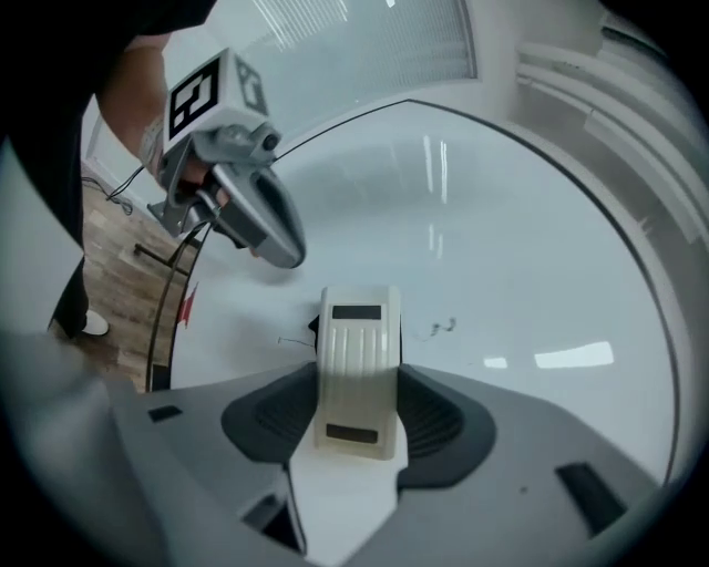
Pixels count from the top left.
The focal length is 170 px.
How far apart are the eraser at 358,366 and the surface at 207,320 in real space, point to point? [inches] Reply in plain English.
roughly 12.8 inches
I'm wondering how far the squiggle at 447,329 is from the surface at 476,264. [inches] Reply in plain English.
It's about 2.8 inches.
the depth at the eraser at 358,366? [inches] Reply in plain English.
3.6 inches.
farther from camera: the squiggle at 447,329 or the surface at 378,248? Reply in plain English.
The surface at 378,248, by depth.
What's the z-distance of the surface at 476,264 from the camera? [inches] Reply in plain English.
The depth is 5.5 inches.
Give me the depth of the surface at 504,243. [inches] Reply in plain English.
5.3 inches, roughly.
Relative to the camera, is the surface at 479,317 nearer than the surface at 494,185?
yes
